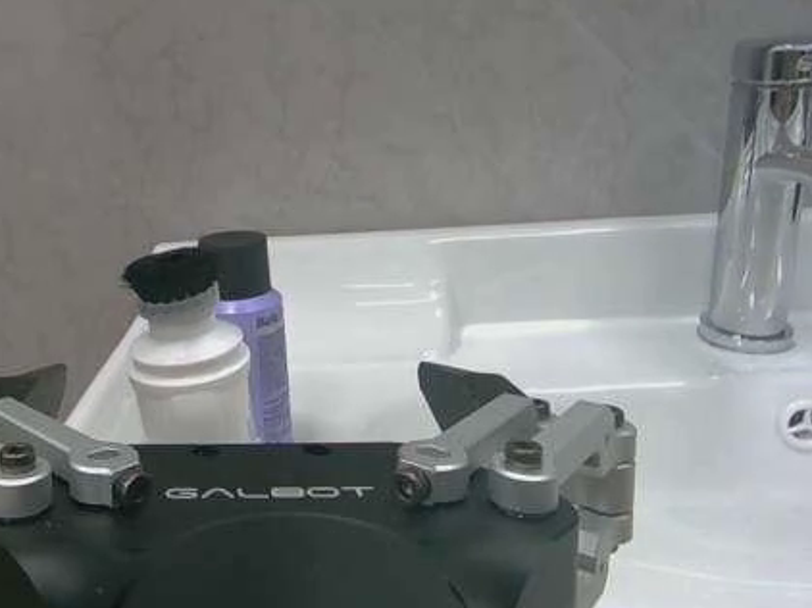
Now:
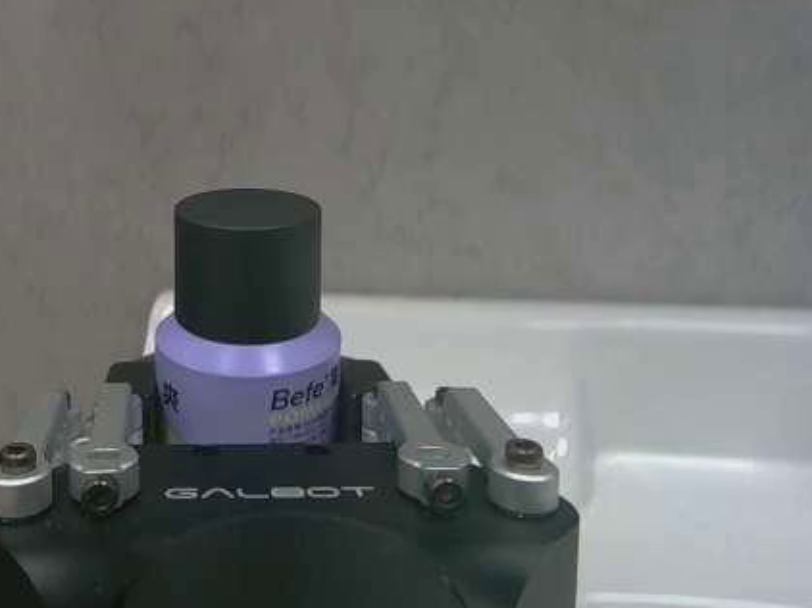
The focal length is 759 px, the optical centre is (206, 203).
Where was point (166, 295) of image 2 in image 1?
[158, 247]
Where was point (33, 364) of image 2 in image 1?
[59, 311]
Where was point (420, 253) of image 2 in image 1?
[337, 203]
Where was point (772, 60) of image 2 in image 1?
[551, 59]
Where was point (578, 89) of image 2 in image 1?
[433, 83]
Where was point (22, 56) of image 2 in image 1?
[44, 80]
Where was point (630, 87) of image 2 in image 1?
[466, 81]
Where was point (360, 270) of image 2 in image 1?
[297, 217]
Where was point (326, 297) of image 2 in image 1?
[274, 239]
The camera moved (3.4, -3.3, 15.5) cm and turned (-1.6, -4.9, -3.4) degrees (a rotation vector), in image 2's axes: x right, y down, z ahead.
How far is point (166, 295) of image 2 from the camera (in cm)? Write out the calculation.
In image 1: (158, 247)
Lens distortion: small
With the camera's turn undone = (158, 247) rotated by (1.6, 4.9, 3.4) degrees = (221, 225)
Shift in y = 225 - 295 = -70 px
Pixels from centre = 225 - 203 = 22 px
Depth = (focal length × move down - pixels from centre × move ahead) / shift = (759 × (-3.3) - 22 × 15.5) / (-70) = (-2504.7 - 341) / (-70) = -2845.7 / (-70) = 40.7 cm
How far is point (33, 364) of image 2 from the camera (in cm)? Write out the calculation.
In image 1: (59, 311)
Lens distortion: small
With the camera's turn undone = (59, 311) rotated by (1.6, 4.9, 3.4) degrees = (120, 281)
Shift in x = 120 - 33 = 87 px
Pixels from centre = 120 - 206 = -86 px
Depth = (focal length × move right - pixels from centre × move ahead) / shift = (759 × 3.4 - (-86) × 15.5) / 87 = (2580.6 - (-1333)) / 87 = 3913.6 / 87 = 45.0 cm
